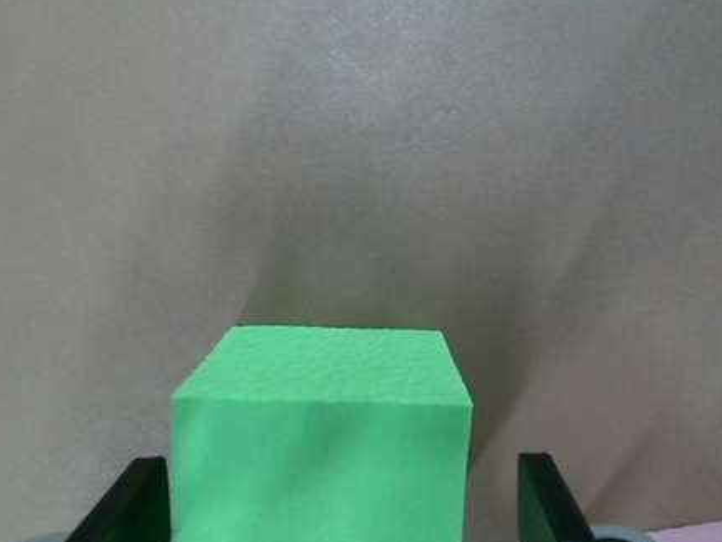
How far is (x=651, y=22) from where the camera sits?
0.549 ft

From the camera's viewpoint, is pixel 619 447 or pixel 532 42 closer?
pixel 532 42

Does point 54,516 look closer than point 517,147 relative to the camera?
No

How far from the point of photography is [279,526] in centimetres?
13.6

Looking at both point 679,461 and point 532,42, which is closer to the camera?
point 532,42

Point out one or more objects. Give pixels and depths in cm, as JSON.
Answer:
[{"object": "green block", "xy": [317, 499], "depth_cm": 13.5}]

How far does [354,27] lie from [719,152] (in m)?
0.11

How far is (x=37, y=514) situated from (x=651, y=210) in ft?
0.66

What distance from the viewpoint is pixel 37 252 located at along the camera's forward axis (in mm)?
184

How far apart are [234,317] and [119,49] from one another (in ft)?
0.26

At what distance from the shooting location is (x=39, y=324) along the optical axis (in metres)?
0.19

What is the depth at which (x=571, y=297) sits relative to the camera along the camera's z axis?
0.18 metres

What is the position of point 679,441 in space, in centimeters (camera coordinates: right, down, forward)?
(9.5, 5.1, 19.0)

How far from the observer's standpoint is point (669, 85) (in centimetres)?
17.1

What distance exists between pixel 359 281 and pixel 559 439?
76 millimetres

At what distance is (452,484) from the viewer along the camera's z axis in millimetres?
133

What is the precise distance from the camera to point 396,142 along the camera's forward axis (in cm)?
17.5

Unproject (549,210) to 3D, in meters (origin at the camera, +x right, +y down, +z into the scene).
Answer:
(0.053, -0.017, 0.178)
